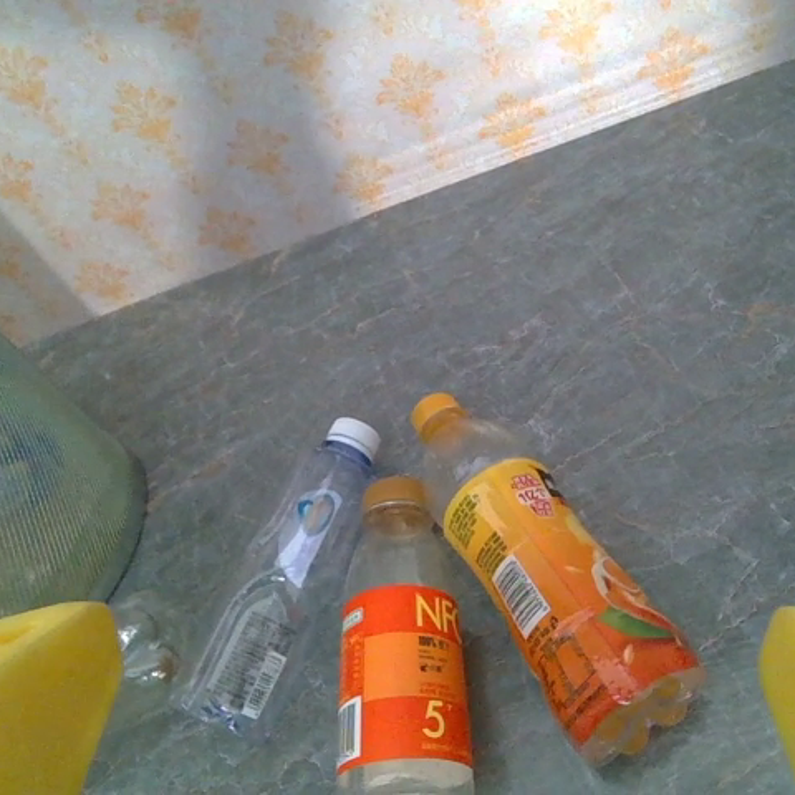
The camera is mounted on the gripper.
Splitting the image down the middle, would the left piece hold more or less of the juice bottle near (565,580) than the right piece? less
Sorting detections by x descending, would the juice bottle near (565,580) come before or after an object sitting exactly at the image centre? before
